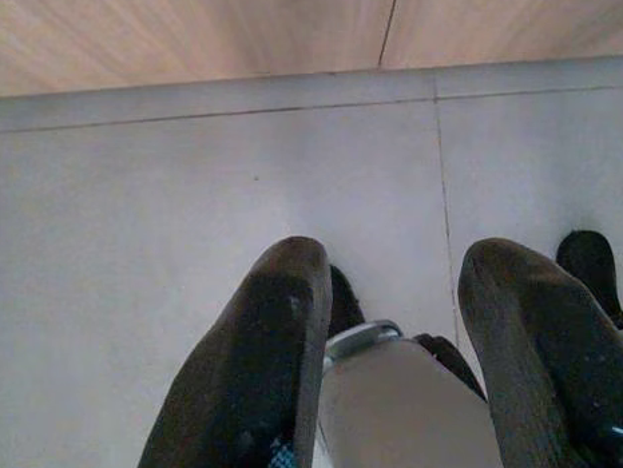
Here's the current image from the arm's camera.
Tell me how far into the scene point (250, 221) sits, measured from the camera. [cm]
66.0
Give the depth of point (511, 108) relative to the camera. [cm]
65.0
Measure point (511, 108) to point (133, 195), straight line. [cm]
46.9
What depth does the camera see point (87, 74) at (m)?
0.573
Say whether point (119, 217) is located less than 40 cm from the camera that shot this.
no
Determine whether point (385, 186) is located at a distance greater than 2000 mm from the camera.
no
